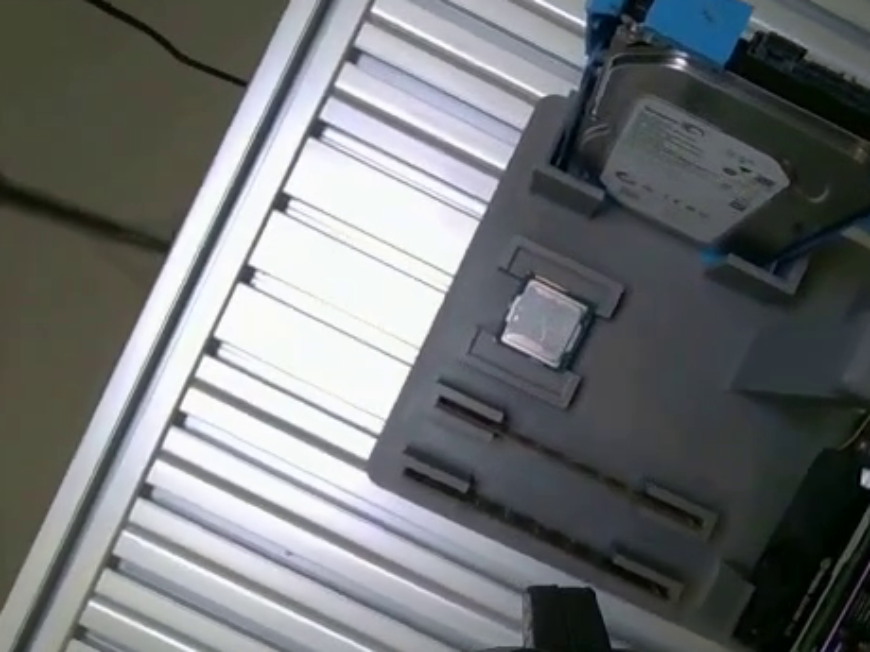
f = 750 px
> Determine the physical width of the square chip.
Approximately 3.4 cm.
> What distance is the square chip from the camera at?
Approximately 34.5 cm.
